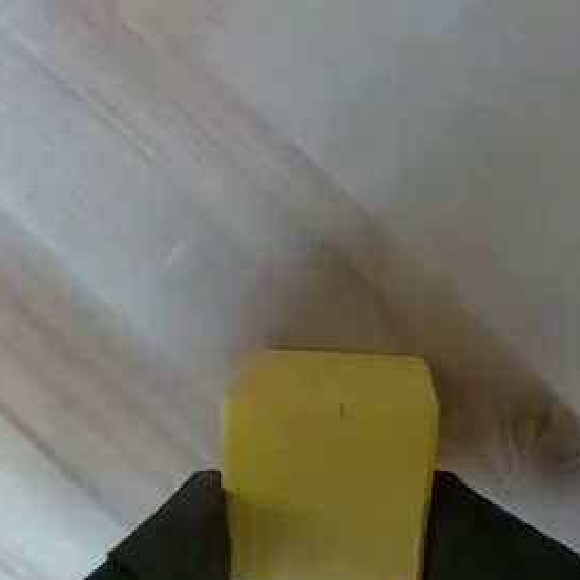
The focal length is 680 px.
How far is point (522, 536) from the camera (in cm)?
7.7
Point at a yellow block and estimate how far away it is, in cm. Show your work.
Pixel: (328, 412)
Endpoints: (224, 469), (431, 481)
Apparent size = sqrt((431 - 224)**2 + (481 - 469)**2) = 207 px
Physical size ~ 2.9 cm
Depth = focal length * physical size / apparent size = 680 * 2.9 / 207 = 9.5 cm
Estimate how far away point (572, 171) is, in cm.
10.6
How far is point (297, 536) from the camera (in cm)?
9.7
